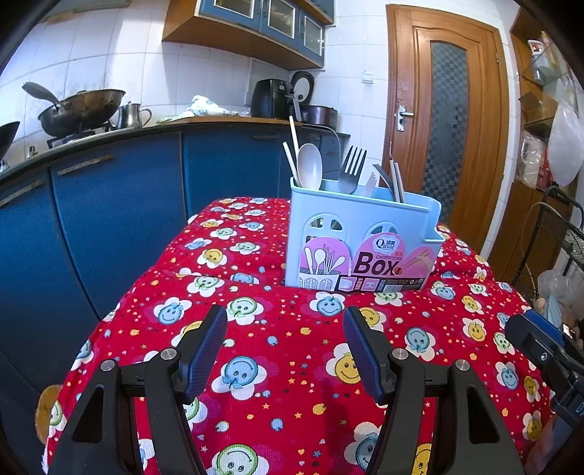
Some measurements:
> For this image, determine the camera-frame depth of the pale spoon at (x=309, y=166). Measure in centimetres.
About 23.6 cm
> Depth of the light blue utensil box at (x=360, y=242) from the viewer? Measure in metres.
About 0.218 m
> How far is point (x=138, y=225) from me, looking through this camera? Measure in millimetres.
About 516 mm
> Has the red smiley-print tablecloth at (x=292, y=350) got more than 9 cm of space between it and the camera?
Yes
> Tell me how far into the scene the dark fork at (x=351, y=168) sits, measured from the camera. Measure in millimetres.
About 241 mm
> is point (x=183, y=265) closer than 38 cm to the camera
Yes
